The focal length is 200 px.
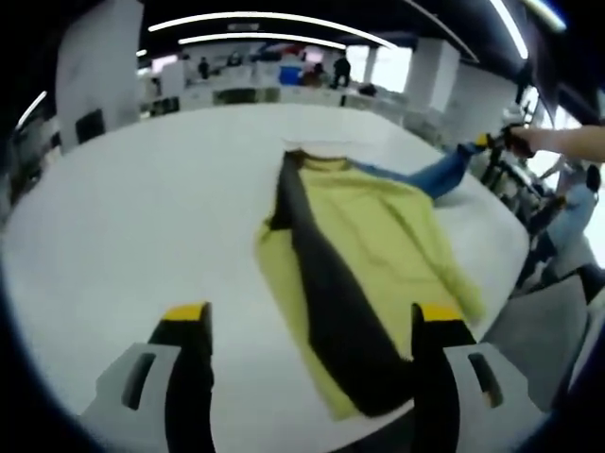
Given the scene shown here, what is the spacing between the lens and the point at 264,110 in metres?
0.774

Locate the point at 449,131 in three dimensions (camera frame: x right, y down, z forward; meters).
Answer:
(3.477, -2.215, 3.777)

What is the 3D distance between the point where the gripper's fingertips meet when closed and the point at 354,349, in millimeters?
75

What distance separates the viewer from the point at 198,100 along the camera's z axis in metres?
1.643

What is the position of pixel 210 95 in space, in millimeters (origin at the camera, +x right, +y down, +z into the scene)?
(-1086, -1353, 1679)

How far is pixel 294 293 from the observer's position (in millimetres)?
198

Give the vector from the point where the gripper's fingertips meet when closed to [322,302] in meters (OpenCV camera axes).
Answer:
(0.014, 0.026, 0.050)

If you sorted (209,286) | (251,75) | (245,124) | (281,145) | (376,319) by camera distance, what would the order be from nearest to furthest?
(376,319) < (209,286) < (281,145) < (245,124) < (251,75)

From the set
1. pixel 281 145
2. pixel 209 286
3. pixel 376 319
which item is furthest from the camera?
pixel 281 145

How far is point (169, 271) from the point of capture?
18.9cm

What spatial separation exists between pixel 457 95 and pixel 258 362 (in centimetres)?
567.2

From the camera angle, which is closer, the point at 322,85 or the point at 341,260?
the point at 341,260

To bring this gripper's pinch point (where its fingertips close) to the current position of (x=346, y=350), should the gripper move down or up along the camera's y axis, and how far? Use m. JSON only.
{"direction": "down", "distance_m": 0.062}

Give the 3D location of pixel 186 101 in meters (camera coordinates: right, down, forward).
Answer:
(-1.334, -1.284, 1.584)

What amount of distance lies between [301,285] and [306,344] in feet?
0.214

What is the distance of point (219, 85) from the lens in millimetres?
1719

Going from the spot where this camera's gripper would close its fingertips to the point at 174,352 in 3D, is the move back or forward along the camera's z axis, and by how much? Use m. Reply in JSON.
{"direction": "back", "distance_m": 0.066}

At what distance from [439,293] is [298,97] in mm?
2415

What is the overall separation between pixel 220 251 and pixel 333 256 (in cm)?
13.4

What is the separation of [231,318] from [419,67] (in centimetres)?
498.4

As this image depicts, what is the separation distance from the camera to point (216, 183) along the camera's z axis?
0.327 metres

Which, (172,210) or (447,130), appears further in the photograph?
(447,130)

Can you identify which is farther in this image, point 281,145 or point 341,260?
point 281,145

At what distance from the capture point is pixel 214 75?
4042mm

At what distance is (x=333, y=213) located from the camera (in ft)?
0.989

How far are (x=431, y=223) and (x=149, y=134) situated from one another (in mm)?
891

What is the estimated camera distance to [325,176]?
1.235 feet
